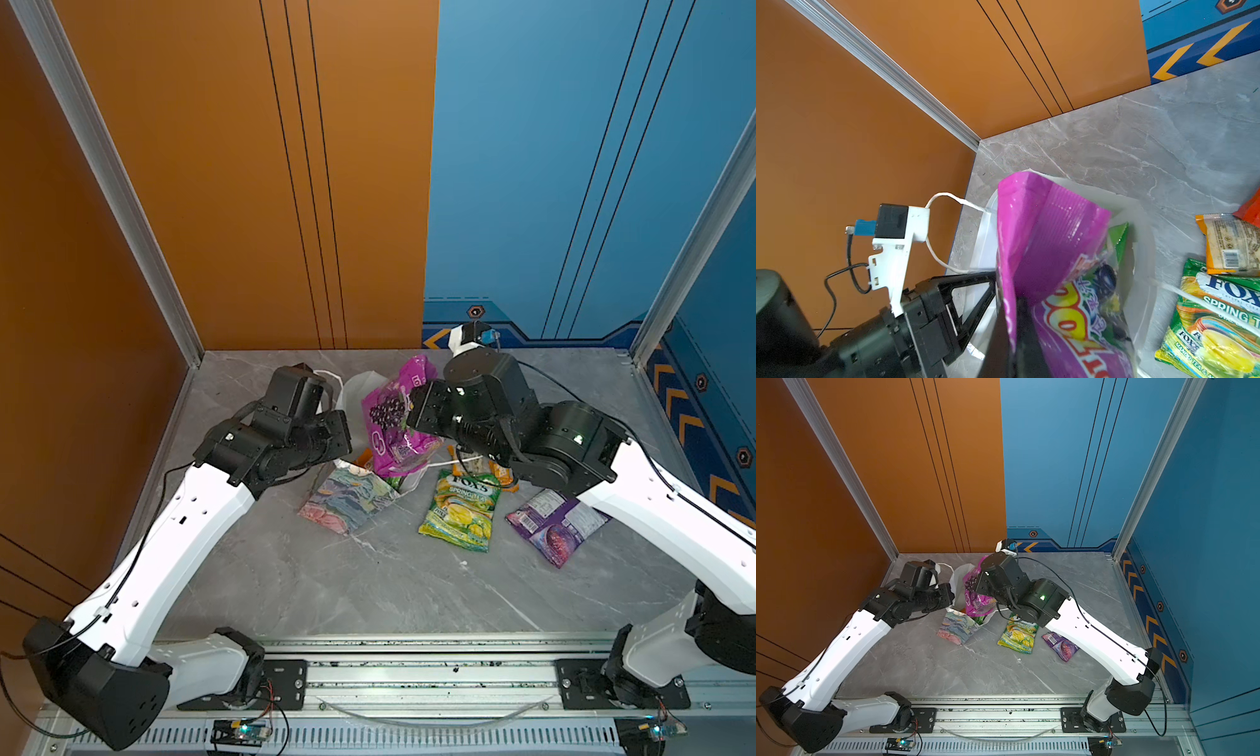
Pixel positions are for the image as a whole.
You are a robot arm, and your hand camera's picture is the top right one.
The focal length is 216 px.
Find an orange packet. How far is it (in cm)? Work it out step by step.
Position in the image: (1233, 245)
Endpoints: (1234, 216), (1234, 275)
Size in the image = 275 − 216 = 59 px
Physical size ≈ 8.6 cm
Depth = focal length × physical size / size in the image = 216 × 8.6 / 59 = 31.5 cm
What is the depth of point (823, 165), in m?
0.507
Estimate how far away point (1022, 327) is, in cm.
7.3
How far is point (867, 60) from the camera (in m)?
0.592
